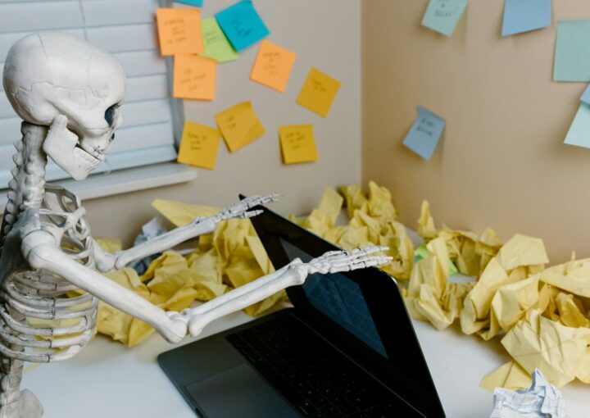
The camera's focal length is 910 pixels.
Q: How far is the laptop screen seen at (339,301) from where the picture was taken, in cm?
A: 130.4 centimeters.
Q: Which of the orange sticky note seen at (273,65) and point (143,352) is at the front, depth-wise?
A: Point (143,352).
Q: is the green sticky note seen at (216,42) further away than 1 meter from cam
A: Yes.
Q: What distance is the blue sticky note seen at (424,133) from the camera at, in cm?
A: 163.3 centimeters.
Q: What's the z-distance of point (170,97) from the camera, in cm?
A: 162.6 centimeters.
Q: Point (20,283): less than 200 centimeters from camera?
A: Yes.
